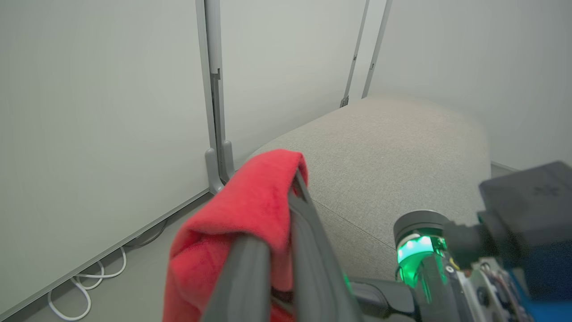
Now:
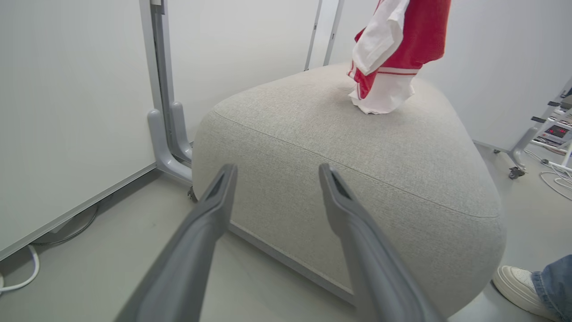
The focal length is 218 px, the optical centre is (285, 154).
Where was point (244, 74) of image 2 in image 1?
[283, 110]
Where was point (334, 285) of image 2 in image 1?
hidden
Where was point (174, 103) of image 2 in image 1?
[225, 141]
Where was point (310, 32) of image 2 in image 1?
[349, 63]
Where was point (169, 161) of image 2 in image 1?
[219, 187]
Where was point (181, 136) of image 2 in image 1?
[229, 166]
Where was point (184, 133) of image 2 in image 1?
[231, 164]
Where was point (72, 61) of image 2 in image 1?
[157, 123]
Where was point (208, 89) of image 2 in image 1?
[253, 127]
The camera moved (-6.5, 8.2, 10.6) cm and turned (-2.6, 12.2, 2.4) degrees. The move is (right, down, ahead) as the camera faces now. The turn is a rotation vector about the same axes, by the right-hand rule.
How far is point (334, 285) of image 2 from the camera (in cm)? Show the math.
In image 1: hidden, so can't triangulate
Depth by eye ≈ 41.1 cm
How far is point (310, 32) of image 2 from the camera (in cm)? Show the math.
In image 1: (349, 63)
Lens distortion: small
Without the rotation = (349, 63) rotated by (2.6, -12.2, -2.4) degrees = (298, 53)
Shift in y = 53 − 32 = 21 px
Pixels from centre = 53 − 154 = -101 px
Depth = (focal length × move down − pixels from centre × move ahead) ÷ shift = (218 × 8.2 − (-101) × 10.6) ÷ 21 = (1787.6 − (-1070.6)) ÷ 21 = 2858.2 ÷ 21 = 136.1 cm
